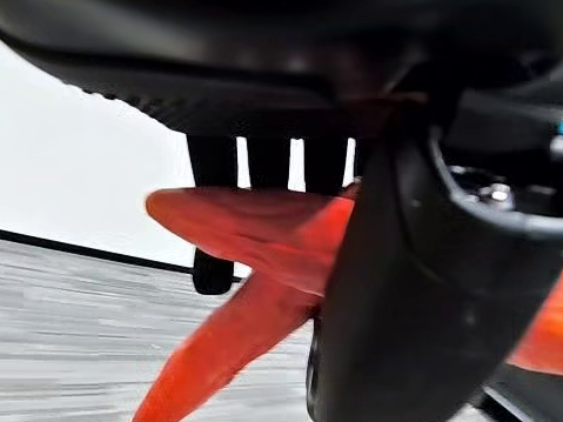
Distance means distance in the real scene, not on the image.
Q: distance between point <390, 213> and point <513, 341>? Roughly 3.1 cm in a straight line.
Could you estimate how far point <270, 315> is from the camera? I'd say 10.5 cm.
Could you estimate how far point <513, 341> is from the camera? It's 5.9 cm away.
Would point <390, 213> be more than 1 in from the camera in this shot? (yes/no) yes
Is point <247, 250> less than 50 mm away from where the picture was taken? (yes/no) no
